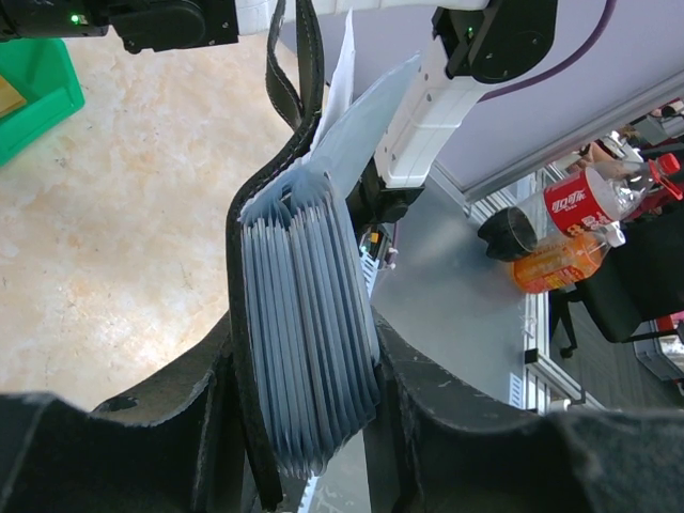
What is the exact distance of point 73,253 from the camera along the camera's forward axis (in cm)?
42.9

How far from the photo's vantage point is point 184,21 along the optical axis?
0.885ft

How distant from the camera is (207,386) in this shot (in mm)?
81

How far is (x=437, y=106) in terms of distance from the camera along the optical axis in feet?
1.44

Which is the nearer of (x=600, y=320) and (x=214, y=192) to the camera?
(x=214, y=192)

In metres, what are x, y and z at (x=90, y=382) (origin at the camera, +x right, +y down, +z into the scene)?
(-0.228, 0.114, 0.399)

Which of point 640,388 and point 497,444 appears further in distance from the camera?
point 640,388

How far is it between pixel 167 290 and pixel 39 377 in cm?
14.6

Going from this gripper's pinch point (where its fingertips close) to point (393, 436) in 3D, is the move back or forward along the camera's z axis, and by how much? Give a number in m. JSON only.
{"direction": "back", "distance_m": 0.065}

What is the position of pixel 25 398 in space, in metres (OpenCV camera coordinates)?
(-0.024, 0.011, 0.033)

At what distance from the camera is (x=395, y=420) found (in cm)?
8.2

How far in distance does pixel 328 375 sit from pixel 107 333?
0.40 metres

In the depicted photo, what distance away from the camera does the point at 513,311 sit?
94.1 cm

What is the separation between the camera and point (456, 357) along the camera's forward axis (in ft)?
2.51

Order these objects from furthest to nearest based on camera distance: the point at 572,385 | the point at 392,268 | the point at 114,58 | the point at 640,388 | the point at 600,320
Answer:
the point at 640,388, the point at 600,320, the point at 572,385, the point at 392,268, the point at 114,58

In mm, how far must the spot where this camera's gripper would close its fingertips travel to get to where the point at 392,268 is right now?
600

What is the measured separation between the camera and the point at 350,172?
0.15 meters

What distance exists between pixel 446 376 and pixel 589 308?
2.55m

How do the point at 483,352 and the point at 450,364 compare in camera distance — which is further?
the point at 483,352

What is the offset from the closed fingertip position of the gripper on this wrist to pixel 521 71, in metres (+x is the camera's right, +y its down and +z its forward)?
(0.157, -0.171, 0.238)

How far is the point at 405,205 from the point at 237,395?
1.719 ft

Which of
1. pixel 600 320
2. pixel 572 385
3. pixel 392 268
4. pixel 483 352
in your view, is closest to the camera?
pixel 392 268

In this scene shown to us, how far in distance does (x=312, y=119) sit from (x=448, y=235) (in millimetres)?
798

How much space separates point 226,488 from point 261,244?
2.00 inches

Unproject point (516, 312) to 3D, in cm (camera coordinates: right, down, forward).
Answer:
(34.7, 11.2, 95.0)

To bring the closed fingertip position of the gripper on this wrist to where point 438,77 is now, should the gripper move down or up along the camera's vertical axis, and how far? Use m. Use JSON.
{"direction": "up", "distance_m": 0.180}

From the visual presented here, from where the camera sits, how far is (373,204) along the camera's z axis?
609 mm
